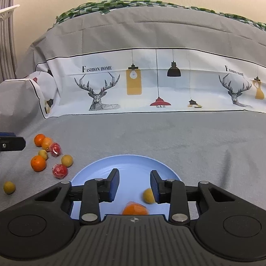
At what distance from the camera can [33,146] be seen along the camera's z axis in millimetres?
381

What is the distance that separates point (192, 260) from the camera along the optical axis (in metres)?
0.03

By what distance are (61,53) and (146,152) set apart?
1.877 ft

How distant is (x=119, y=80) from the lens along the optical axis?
61.7cm

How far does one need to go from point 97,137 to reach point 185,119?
0.921ft

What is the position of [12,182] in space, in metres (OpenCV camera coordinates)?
(-0.284, 0.112, 0.262)

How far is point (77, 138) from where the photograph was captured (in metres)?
0.41

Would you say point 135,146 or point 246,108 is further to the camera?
point 246,108

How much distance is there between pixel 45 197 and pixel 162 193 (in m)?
0.07

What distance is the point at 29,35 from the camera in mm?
681

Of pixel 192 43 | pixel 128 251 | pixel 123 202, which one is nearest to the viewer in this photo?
pixel 128 251

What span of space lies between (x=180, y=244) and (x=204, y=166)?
298 millimetres

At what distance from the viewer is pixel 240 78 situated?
21.36 inches

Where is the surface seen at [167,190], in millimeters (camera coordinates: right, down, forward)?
(24, 39, 96)

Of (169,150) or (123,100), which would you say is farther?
(123,100)

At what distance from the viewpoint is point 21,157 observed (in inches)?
13.33

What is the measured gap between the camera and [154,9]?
508 mm
